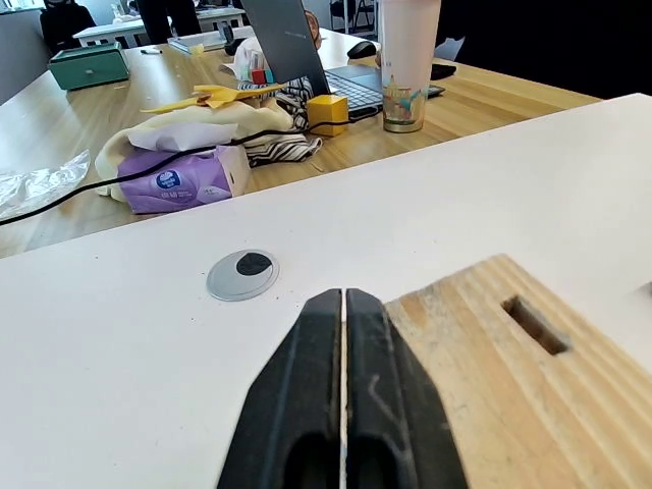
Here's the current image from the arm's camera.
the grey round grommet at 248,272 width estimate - 6.0 centimeters
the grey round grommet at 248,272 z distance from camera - 26.0 centimeters
